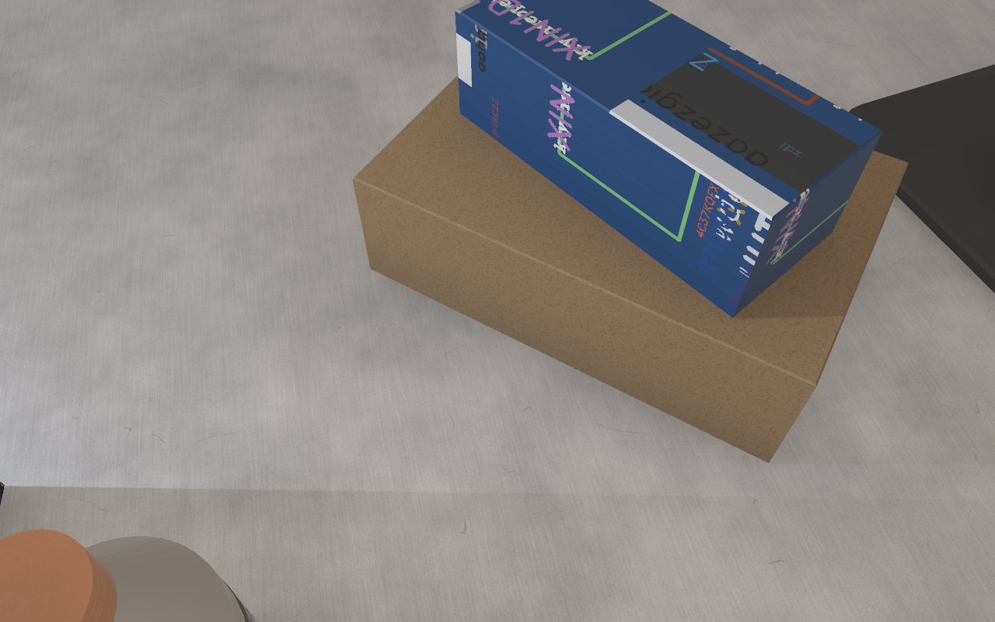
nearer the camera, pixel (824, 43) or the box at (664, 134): box at (664, 134)
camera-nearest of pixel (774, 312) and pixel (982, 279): pixel (774, 312)
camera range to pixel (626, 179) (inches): 12
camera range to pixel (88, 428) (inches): 14
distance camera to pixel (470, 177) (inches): 14
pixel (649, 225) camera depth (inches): 13
